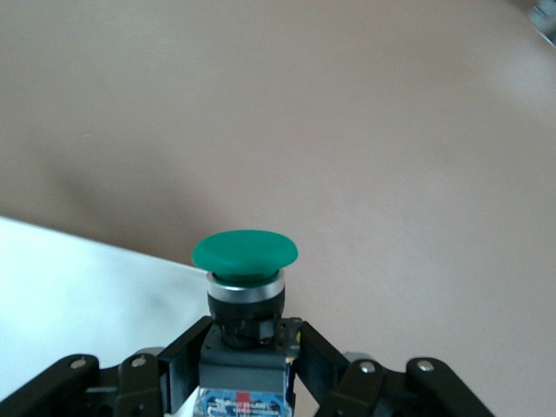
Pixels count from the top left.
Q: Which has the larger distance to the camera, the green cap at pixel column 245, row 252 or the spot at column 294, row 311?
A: the spot at column 294, row 311
